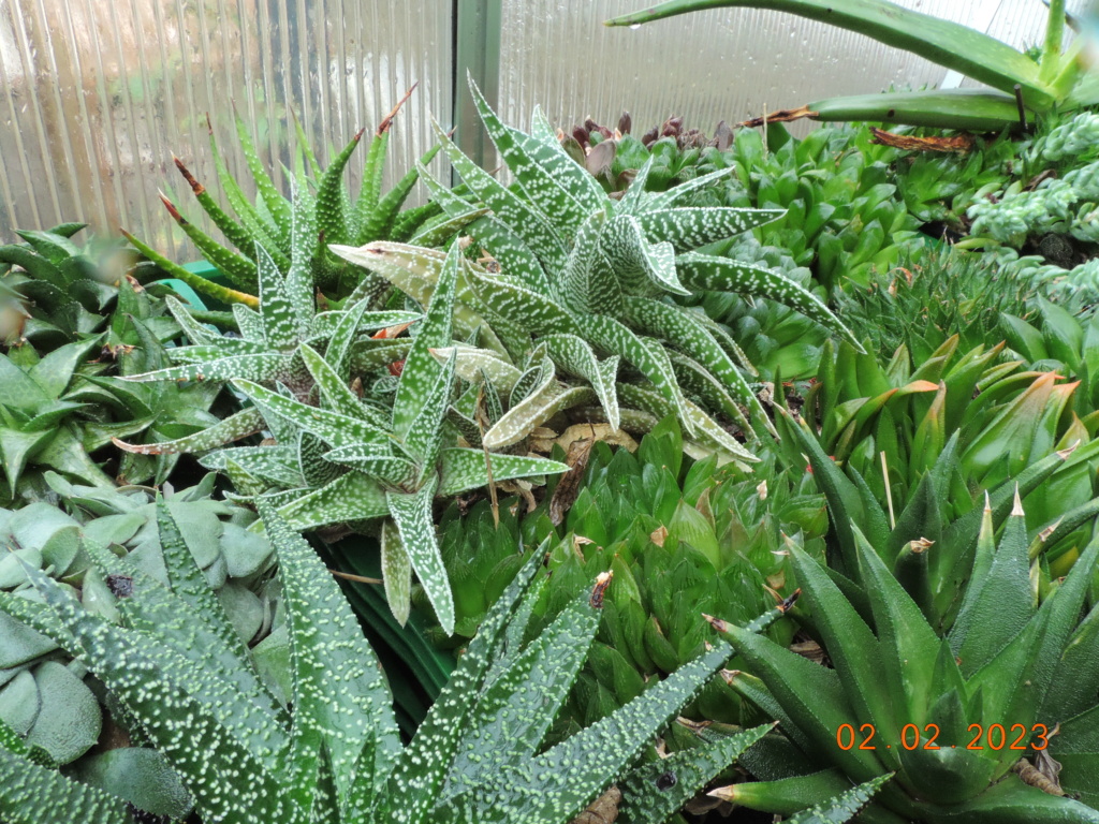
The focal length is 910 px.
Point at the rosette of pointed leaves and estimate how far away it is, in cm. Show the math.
Location: (605, 274)
Endpoints: (421, 177), (856, 344)
Apparent size = √((856 - 421)² + (344 - 177)²) = 466 px
Physical size ≈ 17.1 cm
Distance = focal length × physical size / apparent size = 910 × 17.1 / 466 = 33.4 cm
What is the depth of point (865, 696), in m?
0.215
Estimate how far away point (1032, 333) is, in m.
0.368
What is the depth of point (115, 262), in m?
0.394
